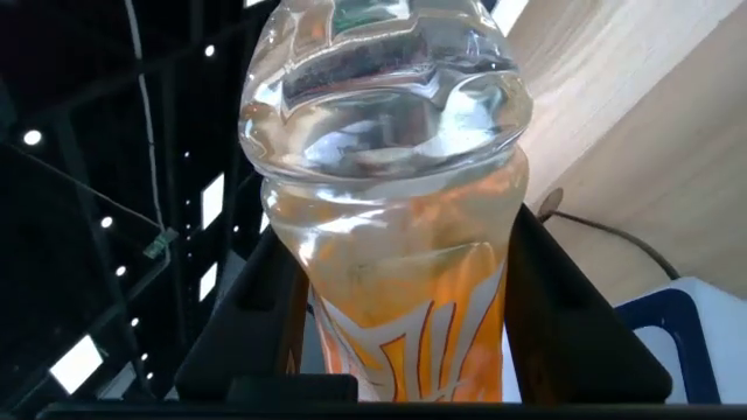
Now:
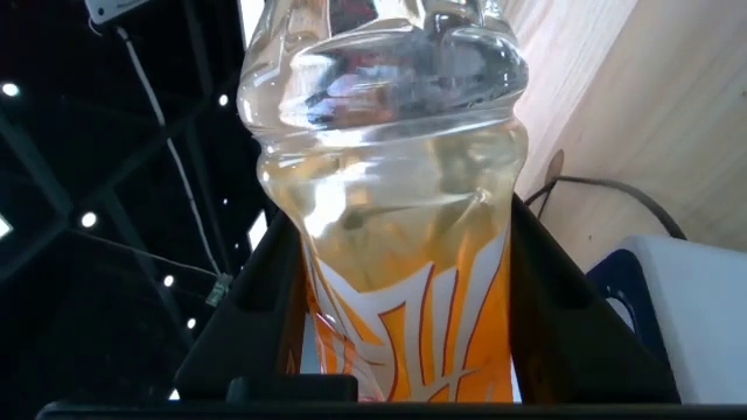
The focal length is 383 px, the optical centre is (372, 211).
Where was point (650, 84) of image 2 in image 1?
[667, 152]
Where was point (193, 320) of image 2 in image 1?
[123, 267]
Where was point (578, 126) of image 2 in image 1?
[583, 171]
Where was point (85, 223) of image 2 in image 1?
[27, 140]
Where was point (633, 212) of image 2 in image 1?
[632, 259]
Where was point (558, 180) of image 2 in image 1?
[554, 214]
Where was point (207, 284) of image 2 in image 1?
[149, 234]
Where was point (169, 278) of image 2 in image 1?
[108, 219]
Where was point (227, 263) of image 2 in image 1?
[173, 217]
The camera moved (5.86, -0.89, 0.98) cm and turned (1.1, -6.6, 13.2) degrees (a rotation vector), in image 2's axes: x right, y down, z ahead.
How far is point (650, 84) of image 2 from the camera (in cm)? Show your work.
Match in image 1: (667, 152)
Lens distortion: small
Without the rotation = (667, 152) rotated by (-1.1, 6.6, -13.2) degrees = (719, 76)
Disparity in x = 719 − 650 = 69 px
Pixels from centre = 719 − 372 = 347 px
Depth = (focal length × move right − pixels from centre × move ahead) / disparity = (383 × 5.86 − 347 × 0.98) / 69 = (2244.38 − 340.06) / 69 = 1904.32 / 69 = 27.6 cm
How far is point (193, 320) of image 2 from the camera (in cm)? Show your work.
Match in image 1: (123, 267)
Lens distortion: small
Without the rotation = (123, 267) rotated by (-1.1, 6.6, -13.2) degrees = (199, 318)
Disparity in x = 199 − 193 = 6 px, too small to triangulate
Depth ≈ 406.9 cm
